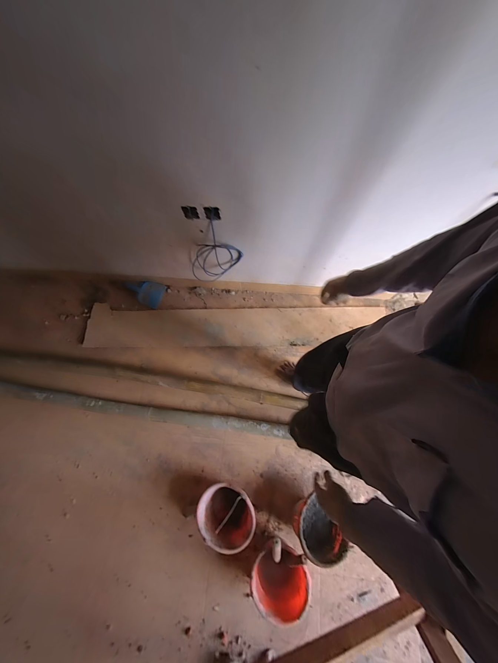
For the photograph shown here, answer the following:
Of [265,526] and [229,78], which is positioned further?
[265,526]

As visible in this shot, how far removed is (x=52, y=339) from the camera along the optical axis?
1396mm

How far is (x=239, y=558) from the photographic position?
1081 mm

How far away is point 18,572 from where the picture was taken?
1.075 m

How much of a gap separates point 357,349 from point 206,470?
1122mm

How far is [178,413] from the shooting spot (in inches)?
49.43

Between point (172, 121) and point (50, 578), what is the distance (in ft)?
6.122

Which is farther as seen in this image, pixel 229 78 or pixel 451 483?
pixel 229 78

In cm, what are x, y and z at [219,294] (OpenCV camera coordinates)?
(-18.3, -23.1, 146.4)

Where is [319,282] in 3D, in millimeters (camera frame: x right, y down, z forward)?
(392, -273, 1295)

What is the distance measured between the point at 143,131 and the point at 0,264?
4.699 ft

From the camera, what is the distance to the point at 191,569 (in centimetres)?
108.1

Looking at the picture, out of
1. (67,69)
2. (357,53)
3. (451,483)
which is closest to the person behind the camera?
(451,483)

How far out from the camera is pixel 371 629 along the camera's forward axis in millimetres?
605

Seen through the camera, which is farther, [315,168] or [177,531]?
[177,531]

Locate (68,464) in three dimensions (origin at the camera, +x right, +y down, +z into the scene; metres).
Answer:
(-0.936, 0.692, 1.211)

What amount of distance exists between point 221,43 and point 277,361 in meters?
1.168

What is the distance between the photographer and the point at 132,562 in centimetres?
108.1

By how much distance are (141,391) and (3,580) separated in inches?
38.80

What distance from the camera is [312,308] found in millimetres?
1394

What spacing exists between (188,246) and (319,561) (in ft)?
4.625

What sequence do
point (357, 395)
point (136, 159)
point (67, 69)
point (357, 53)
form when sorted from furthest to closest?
point (136, 159)
point (67, 69)
point (357, 53)
point (357, 395)

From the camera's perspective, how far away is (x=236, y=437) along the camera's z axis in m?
1.224
